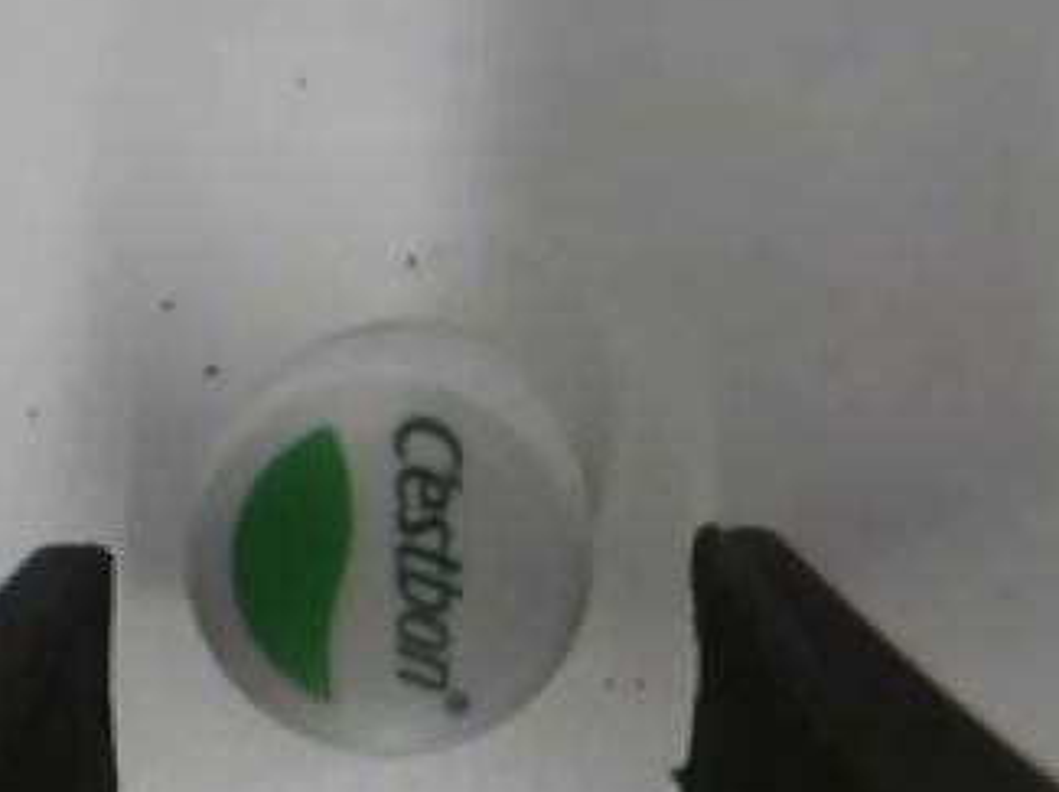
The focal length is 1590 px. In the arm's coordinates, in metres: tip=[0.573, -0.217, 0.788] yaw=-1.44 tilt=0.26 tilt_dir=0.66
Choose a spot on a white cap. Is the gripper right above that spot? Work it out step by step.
White cap: at (386, 539)
Going straight down, the gripper lands at: (402, 668)
Offset right in the picture ~ 0.000 m
Offset up in the picture ~ 0.013 m
Picture right, in the arm's axes = (cos(yaw), sin(yaw)) = (cos(-1.44), sin(-1.44)) = (0.130, -0.991)
Picture up, in the arm's axes = (-sin(yaw), cos(yaw)) = (0.991, 0.130)
Move = offset right * picture right + offset up * picture up = 0.000 * (0.130, -0.991) + 0.013 * (0.991, 0.130) = (0.013, 0.002) m
Goal = tip + move = (0.573, -0.217) + (0.013, 0.002) = (0.586, -0.215) m
Distance to move = sqrt(0.013**2 + 0.002**2) = 0.013 m
Lined up (within 0.02 m)? 0.013 < 0.02, so yes
